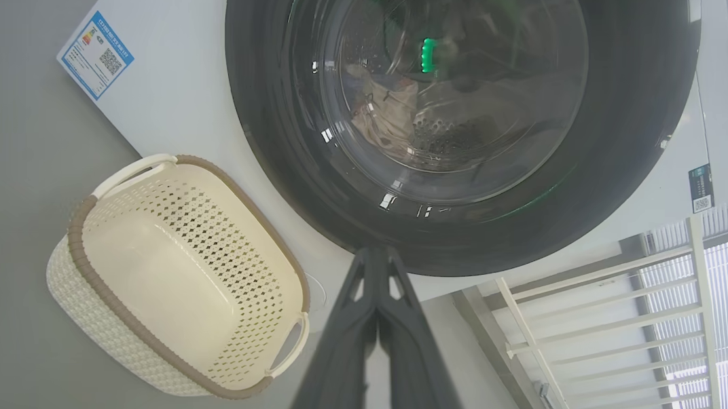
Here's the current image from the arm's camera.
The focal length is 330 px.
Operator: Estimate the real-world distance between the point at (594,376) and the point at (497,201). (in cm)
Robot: 214.3 centimetres.
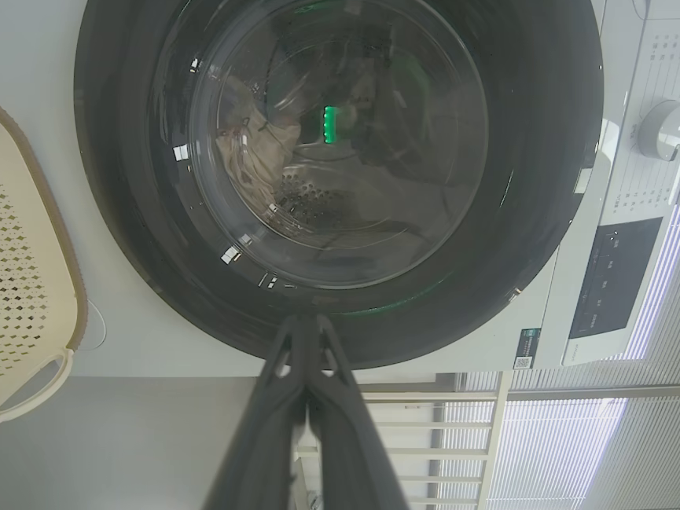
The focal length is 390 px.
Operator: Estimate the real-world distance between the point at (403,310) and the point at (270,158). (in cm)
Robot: 22.4 centimetres.
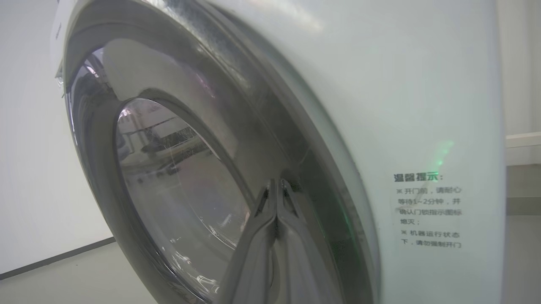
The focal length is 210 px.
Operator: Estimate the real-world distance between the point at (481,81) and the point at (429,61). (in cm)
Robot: 2.2 centimetres.
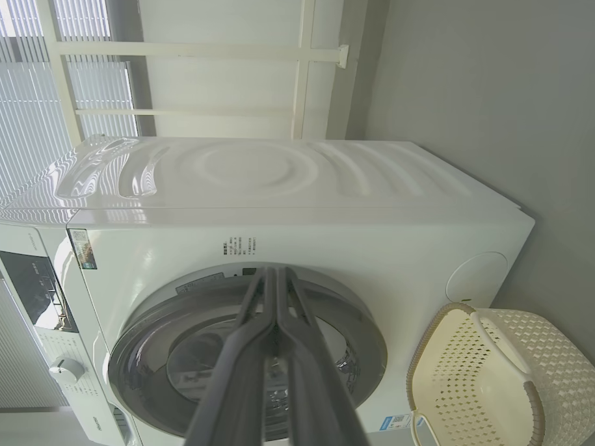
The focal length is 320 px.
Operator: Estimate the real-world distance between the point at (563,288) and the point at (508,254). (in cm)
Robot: 9.1 centimetres.
